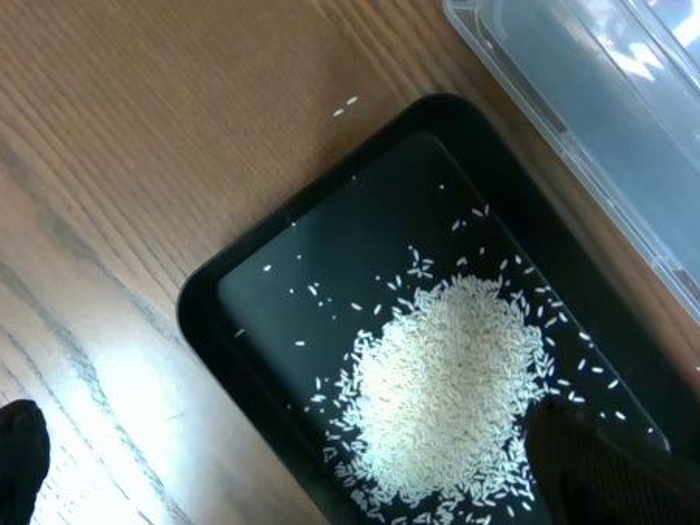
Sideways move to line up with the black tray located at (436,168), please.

Close to 0.089 m to the right.

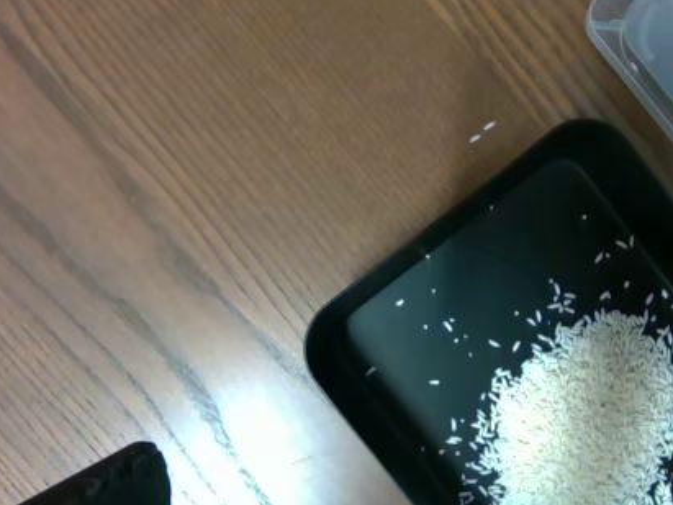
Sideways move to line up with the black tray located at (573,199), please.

Close to 0.086 m to the right.

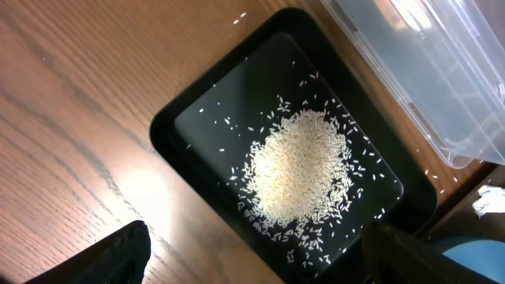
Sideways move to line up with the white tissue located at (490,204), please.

Close to 0.306 m to the right.

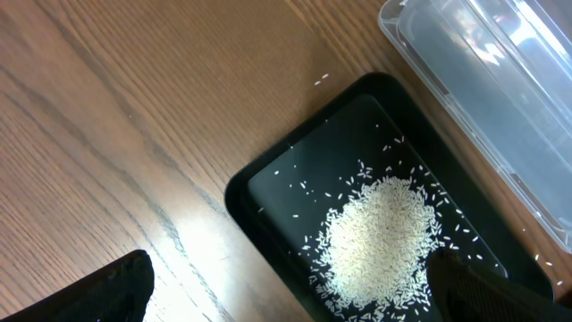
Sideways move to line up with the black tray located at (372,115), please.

Close to 0.084 m to the right.

